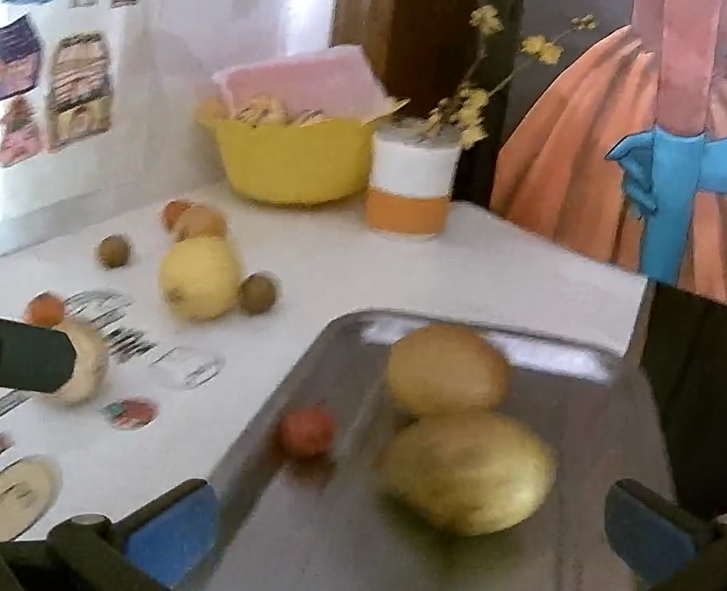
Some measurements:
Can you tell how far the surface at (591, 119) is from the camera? 76.7 cm.
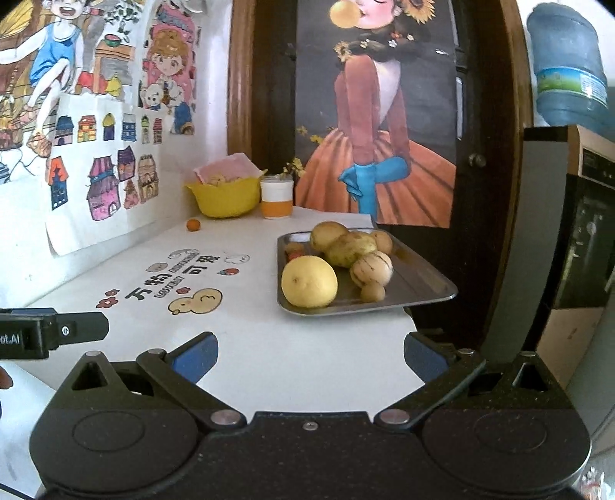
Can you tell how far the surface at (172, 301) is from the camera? 31.1 cm.
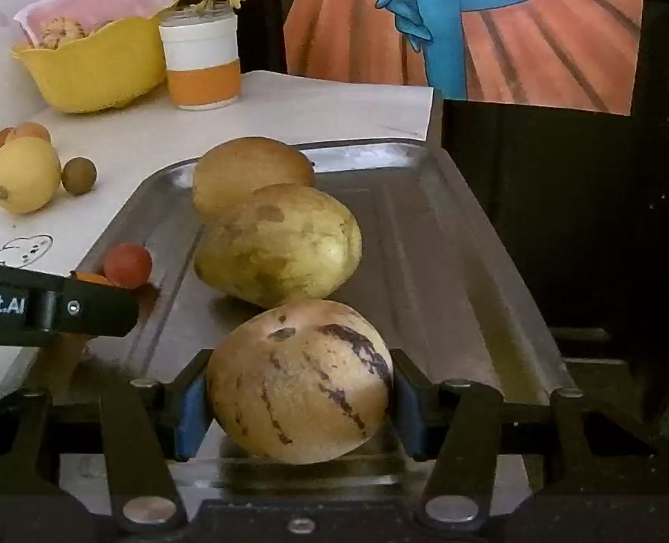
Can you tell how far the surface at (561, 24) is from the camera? 68.3 cm.
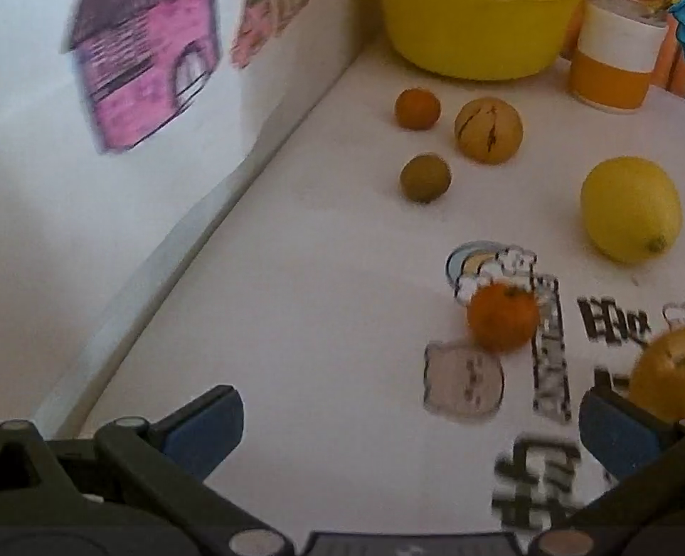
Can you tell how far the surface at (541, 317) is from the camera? 22.3 cm.
